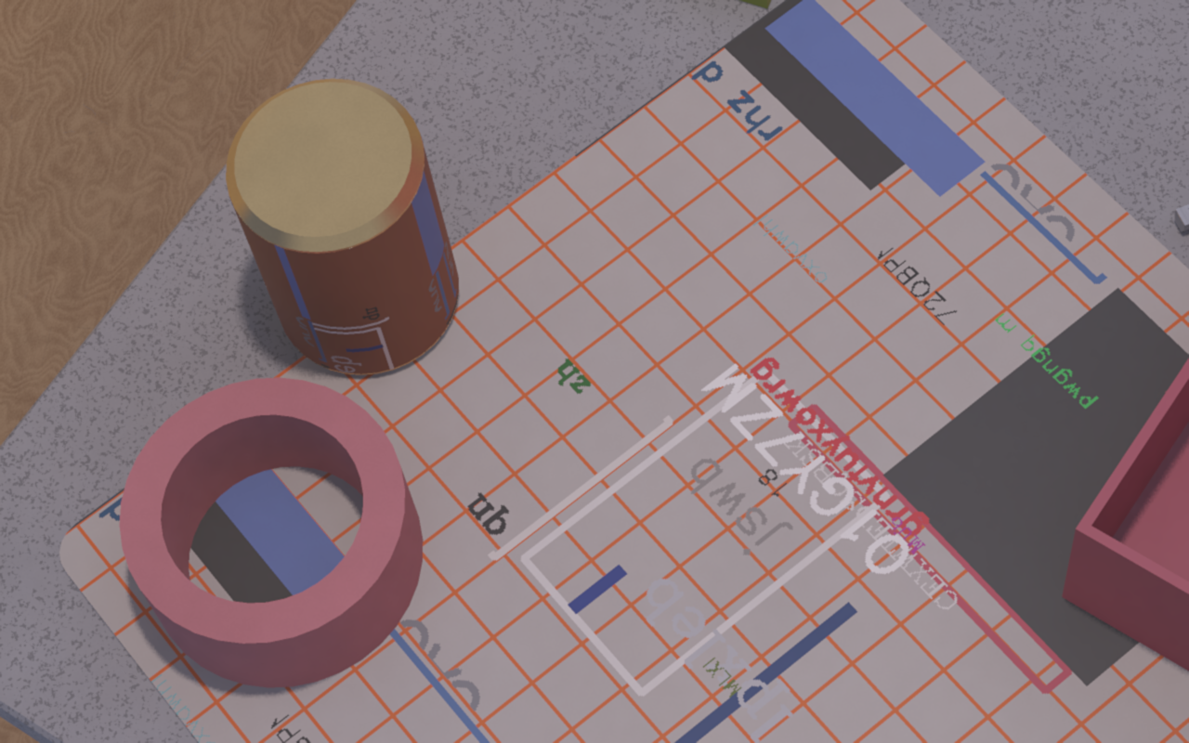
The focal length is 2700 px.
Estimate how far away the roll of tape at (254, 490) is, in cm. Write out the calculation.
Physical span ≈ 11.7 cm
Opposite edges: (215, 389), (326, 677)
Apparent span = sqrt((326 - 215)^2 + (677 - 389)^2) = 309 px
Depth = focal length * physical span / apparent span = 2700 * 11.7 / 309 = 102.2 cm
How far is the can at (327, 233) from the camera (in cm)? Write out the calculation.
Physical span ≈ 7.2 cm
Opposite edges: (256, 262), (435, 191)
Apparent span = sqrt((435 - 256)^2 + (262 - 191)^2) = 193 px
Depth = focal length * physical span / apparent span = 2700 * 7.2 / 193 = 100.7 cm
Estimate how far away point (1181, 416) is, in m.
1.008
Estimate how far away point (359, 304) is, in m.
1.018
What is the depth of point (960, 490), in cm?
103.3
